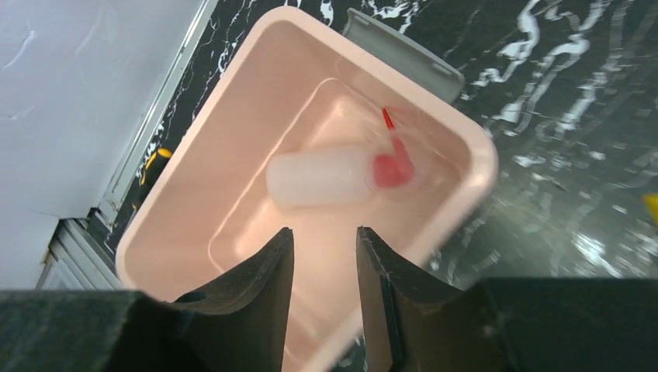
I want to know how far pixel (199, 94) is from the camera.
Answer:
About 48.4 centimeters.
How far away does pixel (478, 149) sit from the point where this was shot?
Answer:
About 19.6 centimeters.
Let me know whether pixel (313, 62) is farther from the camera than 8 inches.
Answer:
Yep.
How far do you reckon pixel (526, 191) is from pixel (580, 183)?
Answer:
About 4.2 centimeters.
